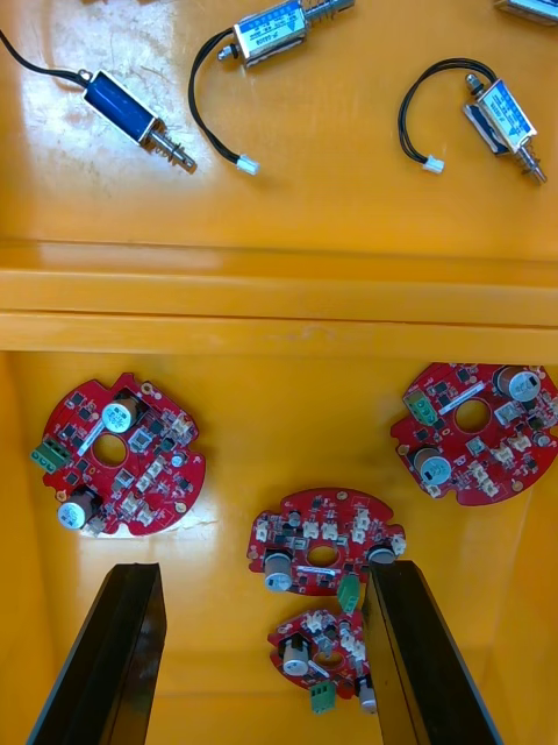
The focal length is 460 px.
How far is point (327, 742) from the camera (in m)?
0.311
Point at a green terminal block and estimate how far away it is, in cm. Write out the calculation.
Pixel: (49, 454)
Edges: (39, 444), (60, 466)
Size in the image = √((60 - 39)² + (466 - 444)²) = 30 px
Real size ≈ 1.6 cm
Depth = focal length · real size / size in the image = 460 · 1.6 / 30 = 24.5 cm
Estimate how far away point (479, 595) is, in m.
0.301
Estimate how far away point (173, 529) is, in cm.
27.6
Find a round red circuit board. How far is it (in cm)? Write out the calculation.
Pixel: (353, 526)
Edges: (250, 541), (405, 541)
Size in the image = 405 - 250 = 155 px
Real size ≈ 9.1 cm
Depth = focal length · real size / size in the image = 460 · 9.1 / 155 = 27.0 cm
